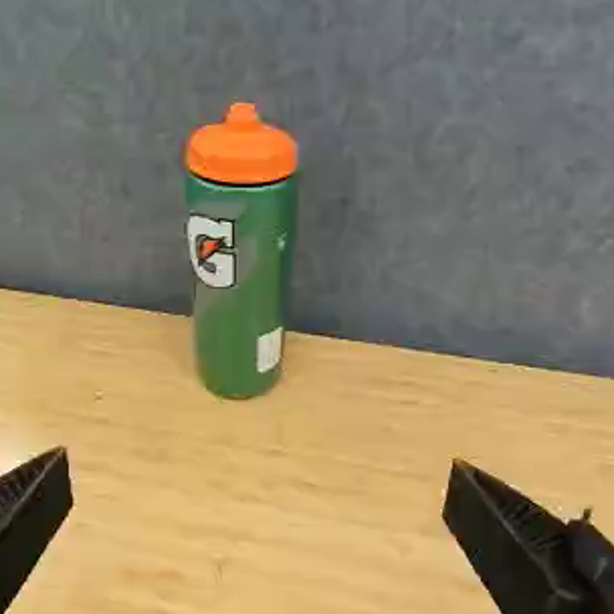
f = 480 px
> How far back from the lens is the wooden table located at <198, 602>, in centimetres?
The wooden table located at <198, 602> sits about 28.4 centimetres away.
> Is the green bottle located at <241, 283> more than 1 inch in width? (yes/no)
yes
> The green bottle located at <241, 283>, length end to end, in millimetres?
Looks like 217 millimetres.
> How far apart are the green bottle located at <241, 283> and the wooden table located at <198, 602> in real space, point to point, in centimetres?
20.2 centimetres
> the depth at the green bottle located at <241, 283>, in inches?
Roughly 12.9 inches.
